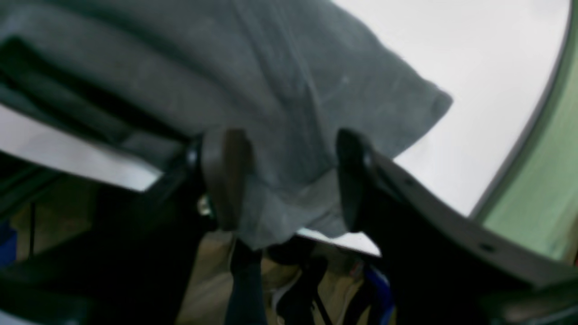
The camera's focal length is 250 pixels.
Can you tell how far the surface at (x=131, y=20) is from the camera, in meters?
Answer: 0.107 m
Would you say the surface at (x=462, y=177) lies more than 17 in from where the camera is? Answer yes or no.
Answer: no
